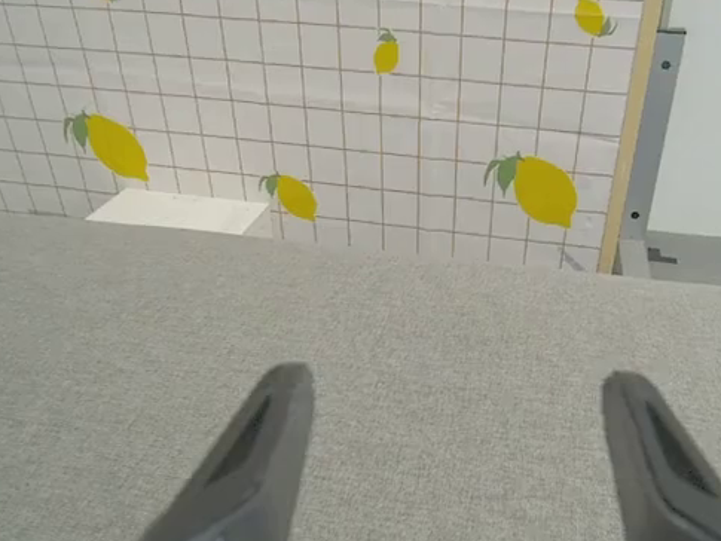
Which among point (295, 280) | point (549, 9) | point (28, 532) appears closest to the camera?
point (28, 532)

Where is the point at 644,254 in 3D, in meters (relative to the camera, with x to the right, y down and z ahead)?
(0.404, -0.023, 1.018)

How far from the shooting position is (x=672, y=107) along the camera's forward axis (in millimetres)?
989

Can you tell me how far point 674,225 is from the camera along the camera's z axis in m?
1.065

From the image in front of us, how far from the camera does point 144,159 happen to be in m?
1.051

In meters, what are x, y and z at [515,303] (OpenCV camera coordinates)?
(0.087, 0.019, 0.404)

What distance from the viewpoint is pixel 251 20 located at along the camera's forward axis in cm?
91.1

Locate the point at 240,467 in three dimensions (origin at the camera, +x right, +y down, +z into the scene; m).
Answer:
(-0.014, 0.024, 0.088)

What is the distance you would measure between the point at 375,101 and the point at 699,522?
0.870 metres

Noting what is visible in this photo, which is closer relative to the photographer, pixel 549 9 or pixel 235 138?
pixel 549 9

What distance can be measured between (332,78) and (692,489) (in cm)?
87.5

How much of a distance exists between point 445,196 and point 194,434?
68.1 cm

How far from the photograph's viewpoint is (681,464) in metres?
0.087

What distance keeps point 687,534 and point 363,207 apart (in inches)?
36.34

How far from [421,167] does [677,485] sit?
0.871 m

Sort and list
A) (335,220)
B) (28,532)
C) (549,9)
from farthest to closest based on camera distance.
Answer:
(335,220), (549,9), (28,532)

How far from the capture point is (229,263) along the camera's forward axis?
0.447 m

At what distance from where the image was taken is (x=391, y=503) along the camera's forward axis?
0.273 metres

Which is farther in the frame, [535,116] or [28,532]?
[535,116]

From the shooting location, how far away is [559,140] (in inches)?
34.18

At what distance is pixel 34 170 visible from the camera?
111.3 centimetres

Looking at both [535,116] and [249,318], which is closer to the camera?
[249,318]

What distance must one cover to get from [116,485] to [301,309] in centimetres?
14.1
